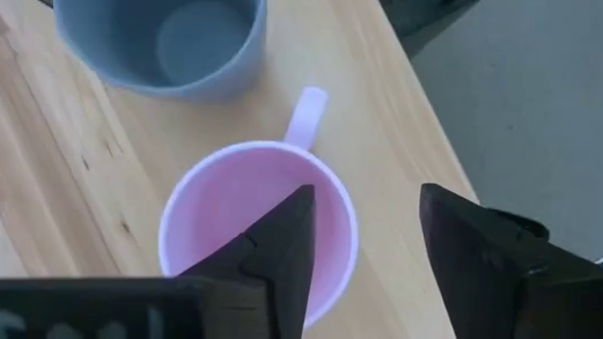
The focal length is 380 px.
Input: Is the pink mug at [208, 198] farther than 5 centimeters from the gripper's fingertips by straight-line distance?
Output: Yes.
Input: to avoid bumping into the blue-grey mug at [157, 2], should the gripper go left or right?
Output: Right.
Input: which way does the blue-grey mug at [157, 2] move in the image to get to the pink mug at [208, 198], up or down?
Output: Down.
